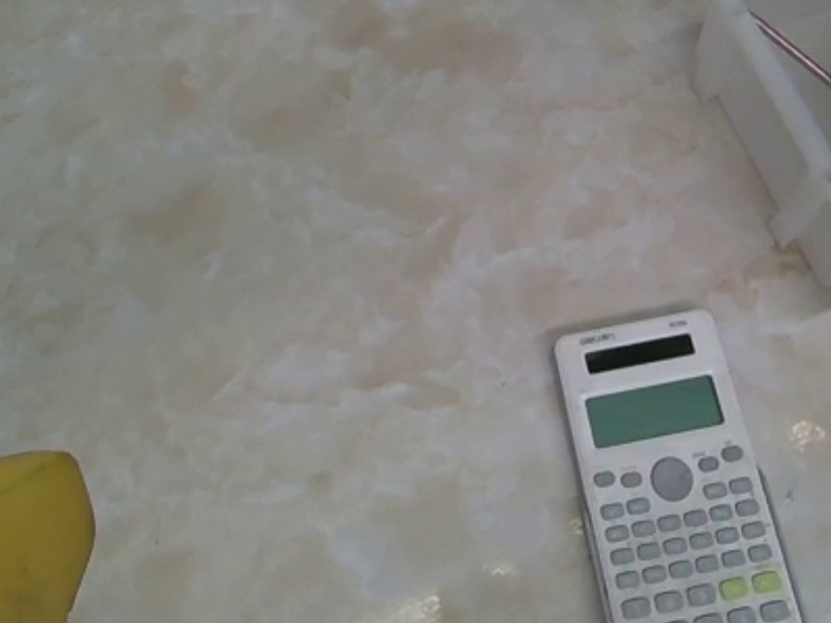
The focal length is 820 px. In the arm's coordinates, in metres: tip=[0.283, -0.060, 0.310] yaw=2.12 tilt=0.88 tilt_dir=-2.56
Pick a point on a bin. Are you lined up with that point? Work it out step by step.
Bin: pixel (813, 165)
Going straight down, the gripper lands at: (517, 557)
Gap right in the picture ≈ 0.128 m
Gap up in the picture ≈ 0.152 m
Picture right, in the arm's axes = (cos(yaw), sin(yaw)) = (cos(2.12), sin(2.12)) = (-0.522, 0.853)
Picture up, in the arm's axes = (-sin(yaw), cos(yaw)) = (-0.853, -0.522)
Move = gap right × picture right + gap up × picture up = 0.128 × (-0.522, 0.853) + 0.152 × (-0.853, -0.522) = (-0.196, 0.030) m
Target = tip + move = (0.283, -0.060) + (-0.196, 0.030) = (0.087, -0.030) m
Distance to move = √((-0.196)² + 0.030²) = 0.198 m
Lined up (within 0.02 m)? 0.198 ≥ 0.02, so no
